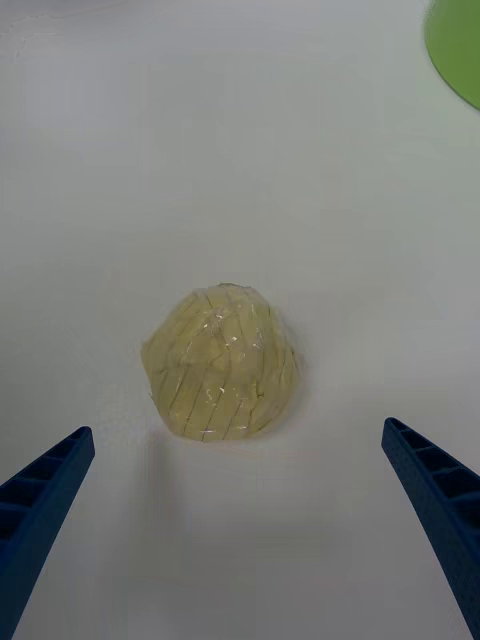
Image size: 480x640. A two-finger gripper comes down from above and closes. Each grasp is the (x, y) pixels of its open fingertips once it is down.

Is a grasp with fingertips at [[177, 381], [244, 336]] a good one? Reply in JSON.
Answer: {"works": false, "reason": "too_narrow"}

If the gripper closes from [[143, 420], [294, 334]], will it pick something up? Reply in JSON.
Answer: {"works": true}

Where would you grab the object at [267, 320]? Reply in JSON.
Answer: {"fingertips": [[118, 384], [316, 349]]}

